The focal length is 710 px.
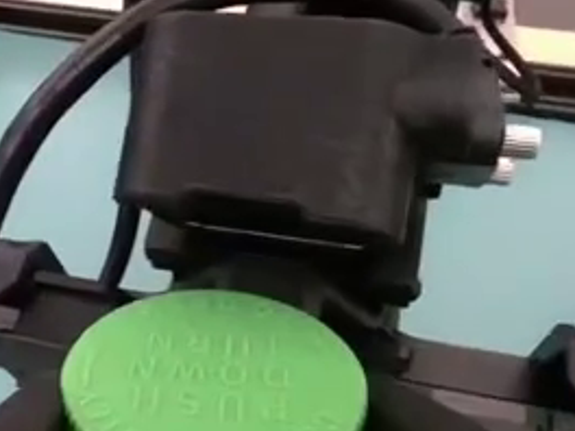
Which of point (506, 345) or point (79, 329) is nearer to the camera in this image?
point (79, 329)

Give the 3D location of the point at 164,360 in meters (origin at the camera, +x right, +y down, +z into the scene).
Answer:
(-0.017, 0.020, 0.095)

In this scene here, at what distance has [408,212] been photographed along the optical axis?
113 mm

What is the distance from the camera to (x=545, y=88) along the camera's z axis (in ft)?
1.834

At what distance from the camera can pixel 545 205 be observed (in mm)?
466

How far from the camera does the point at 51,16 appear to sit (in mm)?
590

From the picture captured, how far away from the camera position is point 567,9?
2921 mm

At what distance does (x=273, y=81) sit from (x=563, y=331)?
0.080 m

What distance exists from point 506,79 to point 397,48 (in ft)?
1.512

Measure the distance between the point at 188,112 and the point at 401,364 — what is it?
0.077 m

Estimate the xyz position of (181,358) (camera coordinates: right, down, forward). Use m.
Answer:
(-0.015, 0.020, 0.096)

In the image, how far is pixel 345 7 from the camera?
0.404 ft

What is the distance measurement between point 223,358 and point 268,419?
0.041 ft

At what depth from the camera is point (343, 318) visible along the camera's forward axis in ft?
0.479

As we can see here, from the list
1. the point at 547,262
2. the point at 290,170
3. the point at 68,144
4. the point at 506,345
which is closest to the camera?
the point at 290,170

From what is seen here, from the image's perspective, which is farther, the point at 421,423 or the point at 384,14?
the point at 384,14

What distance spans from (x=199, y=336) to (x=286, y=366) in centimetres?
1.3

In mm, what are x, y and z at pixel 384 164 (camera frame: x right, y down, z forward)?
(13, -7, 109)

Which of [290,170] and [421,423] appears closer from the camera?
[421,423]

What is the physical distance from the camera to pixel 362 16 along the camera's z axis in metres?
0.124

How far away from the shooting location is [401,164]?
111 millimetres

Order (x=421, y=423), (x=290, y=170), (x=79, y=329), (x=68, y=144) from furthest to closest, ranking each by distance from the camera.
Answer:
(x=68, y=144) > (x=79, y=329) > (x=290, y=170) > (x=421, y=423)

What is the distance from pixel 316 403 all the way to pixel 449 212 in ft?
1.216
